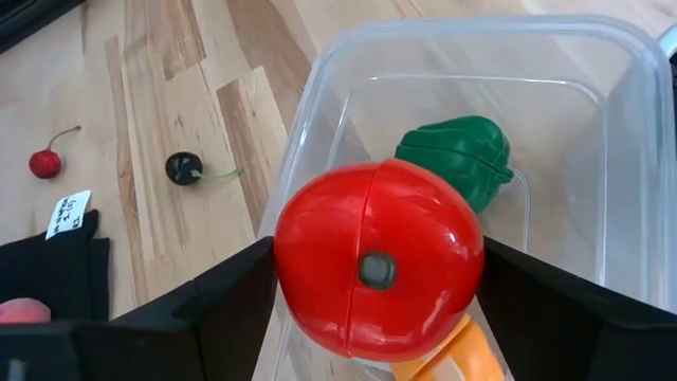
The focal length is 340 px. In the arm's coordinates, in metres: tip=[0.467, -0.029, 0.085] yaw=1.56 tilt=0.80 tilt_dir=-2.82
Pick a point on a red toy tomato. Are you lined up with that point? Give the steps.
Red toy tomato: pixel (377, 269)
Where the gripper would land if lowered straight down: (378, 249)
Gap right in the picture ≈ 0.006 m
Gap up in the picture ≈ -0.011 m
Picture right, in the arm's axes = (cos(yaw), sin(yaw)) = (cos(1.56), sin(1.56)) = (0.011, 1.000)
Picture up, in the arm's axes = (-sin(yaw), cos(yaw)) = (-1.000, 0.011)
Move = gap right * picture right + gap up * picture up = 0.006 * (0.011, 1.000) + (-0.011) * (-1.000, 0.011) = (0.011, 0.006) m
Target = tip + move = (0.467, -0.029) + (0.011, 0.006) = (0.478, -0.023) m
Distance to move = sqrt(0.011^2 + 0.006^2) = 0.013 m
Lined up (within 0.02 m)? 0.013 < 0.02, so yes
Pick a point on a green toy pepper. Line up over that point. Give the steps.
Green toy pepper: pixel (455, 157)
Where the gripper would land if lowered straight down: (378, 249)
Gap right in the picture ≈ 0.027 m
Gap up in the picture ≈ 0.049 m
Picture right, in the arm's axes = (cos(yaw), sin(yaw)) = (cos(1.56), sin(1.56)) = (0.011, 1.000)
Picture up, in the arm's axes = (-sin(yaw), cos(yaw)) = (-1.000, 0.011)
Move = gap right * picture right + gap up * picture up = 0.027 * (0.011, 1.000) + 0.049 * (-1.000, 0.011) = (-0.049, 0.028) m
Target = tip + move = (0.467, -0.029) + (-0.049, 0.028) = (0.418, -0.001) m
Distance to move = sqrt((-0.049)^2 + 0.028^2) = 0.056 m
Lined up before moving (within 0.02 m)? 0.056 >= 0.02, so no
